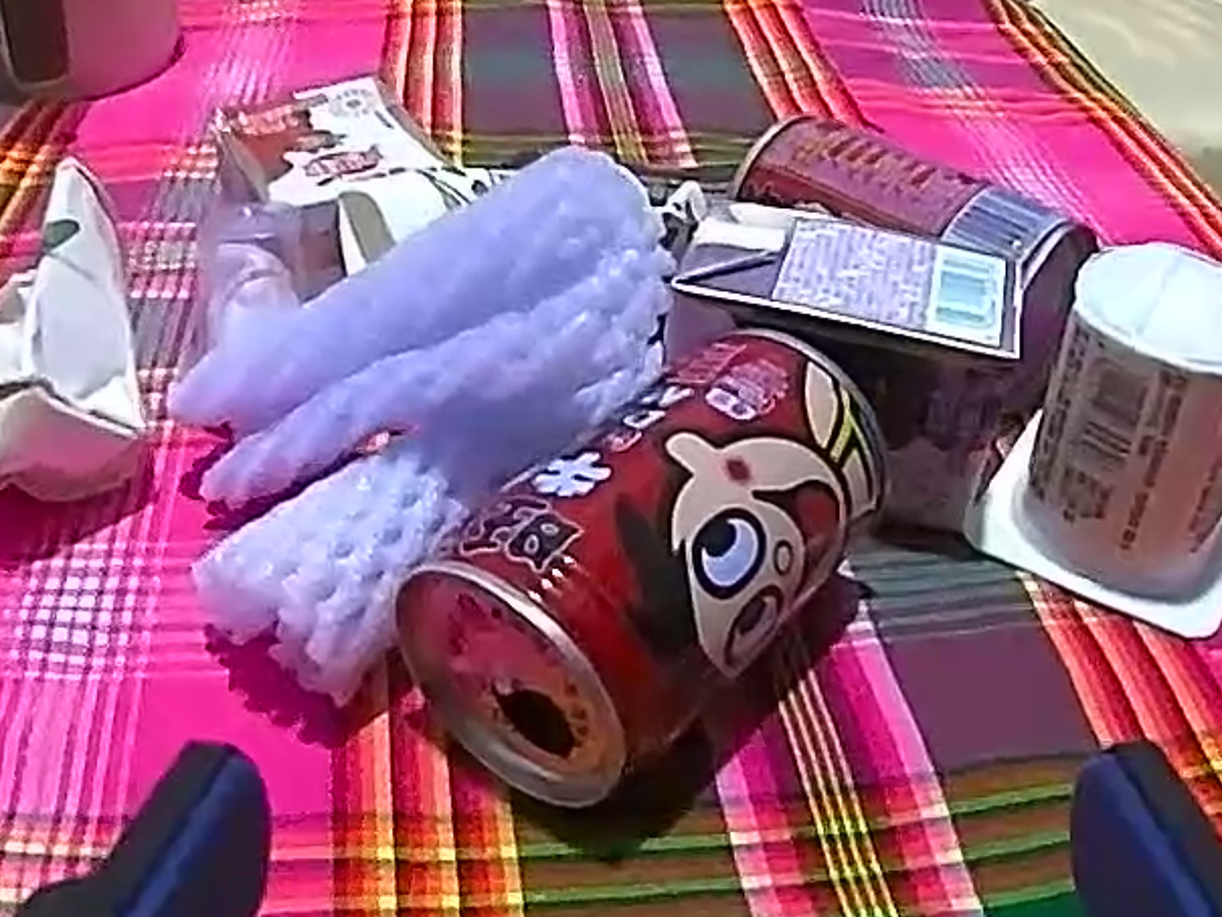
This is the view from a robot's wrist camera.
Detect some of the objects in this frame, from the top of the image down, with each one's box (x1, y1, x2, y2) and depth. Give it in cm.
- cardboard box: [212, 77, 490, 296], 30.2 cm
- cardboard box: [672, 200, 1048, 534], 23.7 cm
- red soda can: [399, 330, 886, 808], 18.1 cm

